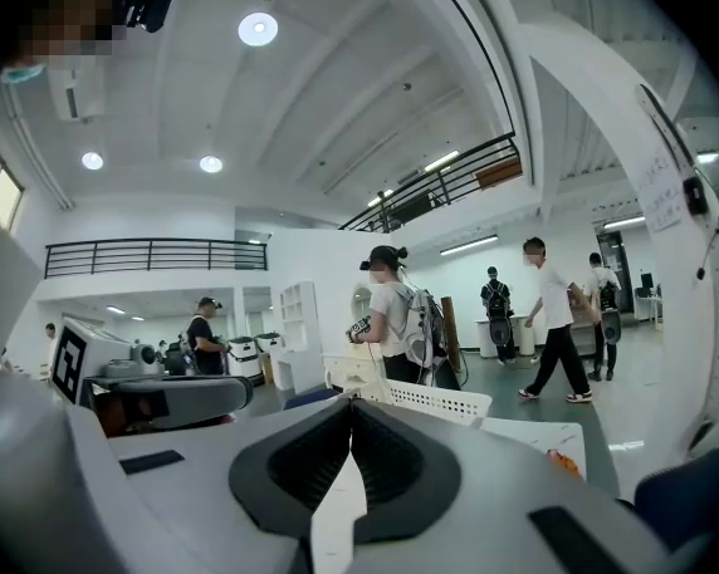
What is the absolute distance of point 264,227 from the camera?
5816 millimetres

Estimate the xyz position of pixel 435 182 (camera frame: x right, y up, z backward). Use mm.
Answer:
(1537, 2132, -3506)

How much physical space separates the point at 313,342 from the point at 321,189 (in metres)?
5.63

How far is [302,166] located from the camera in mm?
5273

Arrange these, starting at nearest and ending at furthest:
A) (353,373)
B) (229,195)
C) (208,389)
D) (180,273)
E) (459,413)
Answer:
(208,389) < (459,413) < (353,373) < (180,273) < (229,195)

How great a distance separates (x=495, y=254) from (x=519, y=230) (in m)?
0.69

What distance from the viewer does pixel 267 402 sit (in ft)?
7.92

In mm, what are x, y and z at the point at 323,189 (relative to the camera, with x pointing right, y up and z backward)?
(-1257, 3536, -6408)

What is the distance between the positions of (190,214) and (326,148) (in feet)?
13.63

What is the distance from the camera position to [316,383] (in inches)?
109.79

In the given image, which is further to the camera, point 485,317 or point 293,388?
point 485,317

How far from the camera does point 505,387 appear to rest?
1.96 meters

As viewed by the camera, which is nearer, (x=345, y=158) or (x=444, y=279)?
(x=444, y=279)

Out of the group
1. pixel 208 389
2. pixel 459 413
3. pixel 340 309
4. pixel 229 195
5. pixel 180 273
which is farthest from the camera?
pixel 229 195

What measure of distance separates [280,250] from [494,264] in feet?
15.19

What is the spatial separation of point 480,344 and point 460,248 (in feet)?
6.69

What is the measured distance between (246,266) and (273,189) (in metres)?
2.70

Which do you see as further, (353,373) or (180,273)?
(180,273)

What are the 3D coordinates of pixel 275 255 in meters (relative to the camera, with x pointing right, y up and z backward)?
(-1.981, 0.772, -4.284)

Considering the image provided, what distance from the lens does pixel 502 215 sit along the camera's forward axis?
2596mm

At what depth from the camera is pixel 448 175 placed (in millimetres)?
3184

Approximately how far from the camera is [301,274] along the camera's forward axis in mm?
3439

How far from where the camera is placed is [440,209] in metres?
3.24
